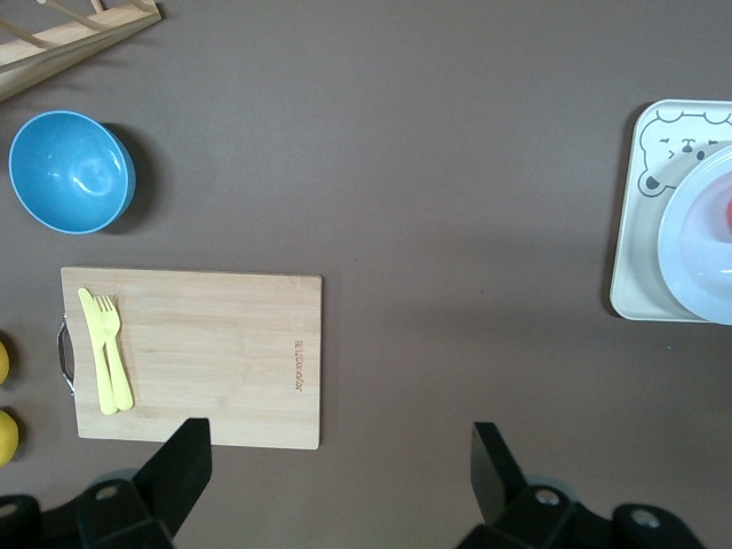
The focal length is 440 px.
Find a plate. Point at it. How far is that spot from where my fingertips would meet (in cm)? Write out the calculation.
Where the fingertips would meet: at (341, 446), depth ≈ 16.4 cm
Plate: at (692, 245), depth ≈ 55.2 cm
Ahead = object depth - fingertip depth = 55.2 - 16.4 = 38.8 cm
Right of the fingertips ≈ 41.6 cm
Down from the fingertips ≈ -10.5 cm
Total distance = sqrt(ahead^2 + right^2 + down^2) = sqrt(38.8^2 + 41.6^2 + (-10.5)^2) = 57.8 cm
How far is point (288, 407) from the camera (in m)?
0.588
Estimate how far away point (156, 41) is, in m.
0.512
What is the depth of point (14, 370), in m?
0.594
